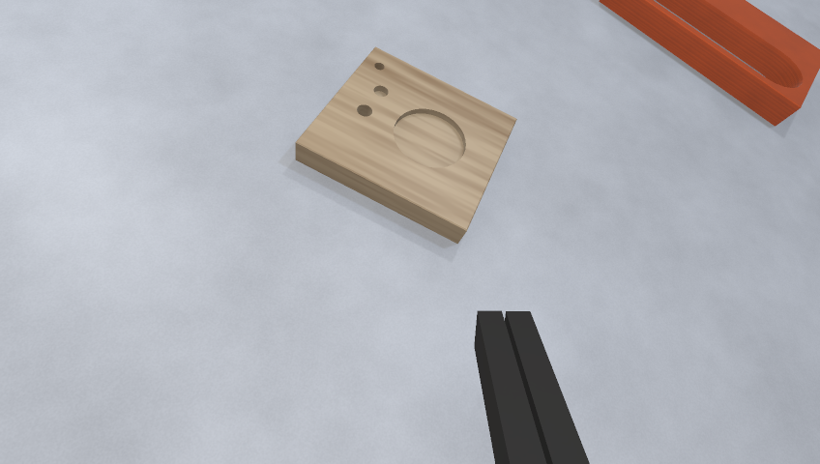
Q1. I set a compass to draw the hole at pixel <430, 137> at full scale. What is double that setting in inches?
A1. 1.5 in

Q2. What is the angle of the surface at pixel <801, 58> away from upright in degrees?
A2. 90 deg

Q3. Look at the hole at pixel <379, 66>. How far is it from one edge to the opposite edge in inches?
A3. 0.2 in

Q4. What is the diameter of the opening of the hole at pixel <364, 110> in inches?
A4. 0.3 in

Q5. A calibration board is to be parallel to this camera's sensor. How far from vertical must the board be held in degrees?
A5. 59 deg

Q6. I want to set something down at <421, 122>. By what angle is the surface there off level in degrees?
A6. 0 deg

